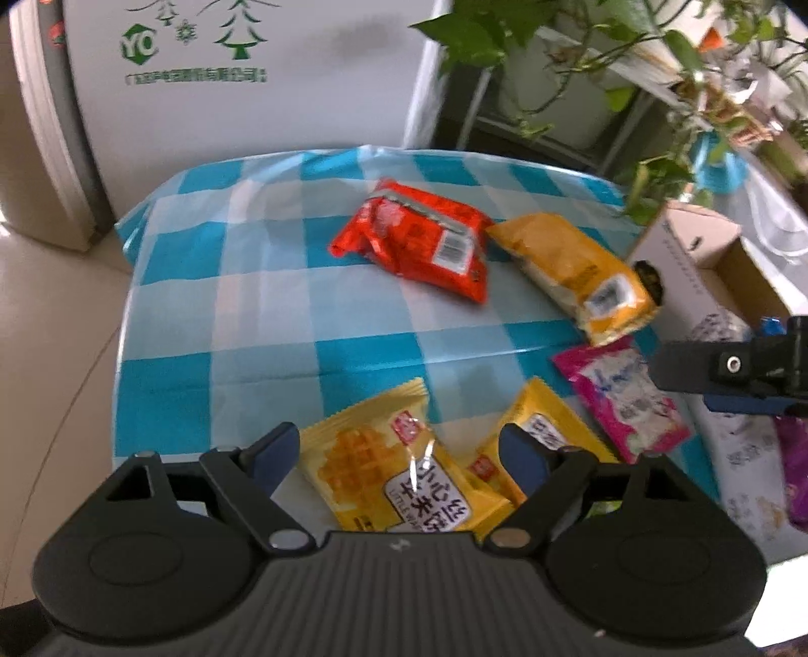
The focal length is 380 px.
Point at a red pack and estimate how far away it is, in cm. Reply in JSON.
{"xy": [419, 238], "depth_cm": 21.9}
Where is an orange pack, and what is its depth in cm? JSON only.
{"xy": [576, 273], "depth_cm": 21.2}
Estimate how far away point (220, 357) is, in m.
0.182
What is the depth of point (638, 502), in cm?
6.4
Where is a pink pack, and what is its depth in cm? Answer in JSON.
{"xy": [621, 400], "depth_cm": 19.0}
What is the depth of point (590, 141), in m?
0.518
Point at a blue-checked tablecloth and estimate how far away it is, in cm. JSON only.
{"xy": [263, 283], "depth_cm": 21.3}
